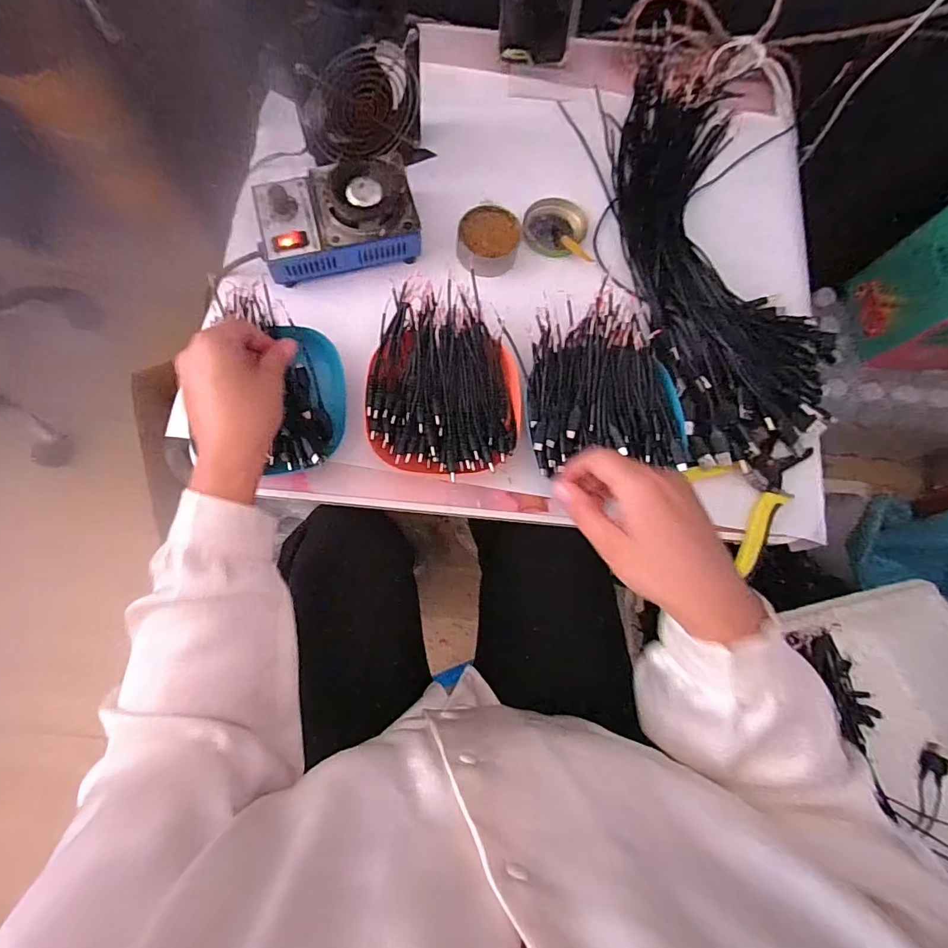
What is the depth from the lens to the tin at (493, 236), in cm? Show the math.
Edges: (488, 204), (488, 277)
Physical span across the view: about 7.5 cm
Apparent span = 277 - 204 = 73 px
Focal length: about 470 px
Depth = focal length * physical span / apparent span = 470 * 7.5 / 73 = 48.3 cm
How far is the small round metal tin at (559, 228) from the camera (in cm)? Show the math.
Edges: (522, 228), (588, 228)
Physical span across the view: about 7.1 cm
Apparent span = 588 - 522 = 66 px
Depth = focal length * physical span / apparent span = 470 * 7.1 / 66 = 50.6 cm
